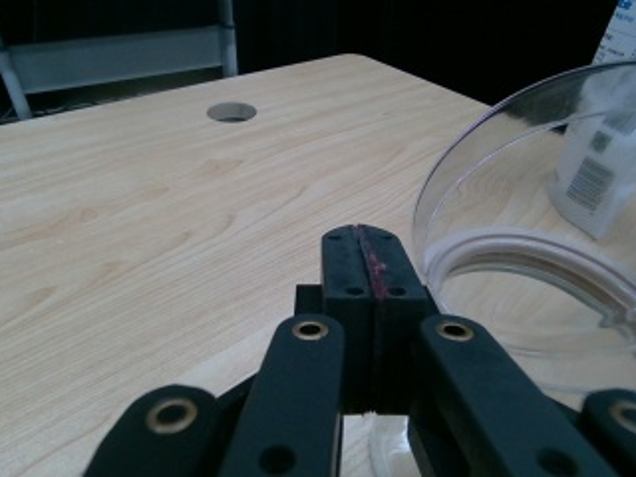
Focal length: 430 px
the depth at the surface at (150,58)? 148.9cm
Estimate the distance from the camera to the surface at (215,60). 162.2cm
Measure the surface at (215,60) to the surface at (38,261), straight line. 154.4cm
Please report the distance between the lens and the surface at (38,261). 25.6cm
